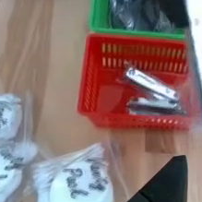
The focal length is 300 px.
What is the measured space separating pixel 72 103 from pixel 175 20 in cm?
28.2

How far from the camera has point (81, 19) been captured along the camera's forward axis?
1.565 ft

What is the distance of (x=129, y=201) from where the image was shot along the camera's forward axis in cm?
6.9

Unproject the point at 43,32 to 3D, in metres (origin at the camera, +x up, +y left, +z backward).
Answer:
(0.097, 0.078, -0.465)

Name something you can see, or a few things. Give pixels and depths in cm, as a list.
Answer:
- red tray [142,87]: 40.2 cm
- green tray [104,4]: 43.6 cm

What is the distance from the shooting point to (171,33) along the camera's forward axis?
0.40 metres

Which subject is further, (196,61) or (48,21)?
(48,21)

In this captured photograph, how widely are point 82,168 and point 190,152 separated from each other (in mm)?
134

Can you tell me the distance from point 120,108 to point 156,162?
0.282 feet

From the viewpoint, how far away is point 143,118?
0.34 meters

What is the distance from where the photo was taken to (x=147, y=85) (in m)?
0.40

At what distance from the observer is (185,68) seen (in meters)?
0.41

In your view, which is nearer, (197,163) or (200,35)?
(200,35)

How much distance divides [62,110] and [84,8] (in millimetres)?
179

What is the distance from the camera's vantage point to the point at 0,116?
36.2 cm

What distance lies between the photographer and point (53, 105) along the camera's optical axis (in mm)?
406

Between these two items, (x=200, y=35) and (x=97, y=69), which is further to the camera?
(x=97, y=69)

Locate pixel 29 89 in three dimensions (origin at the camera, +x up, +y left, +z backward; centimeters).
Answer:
(1.4, 8.7, -41.8)
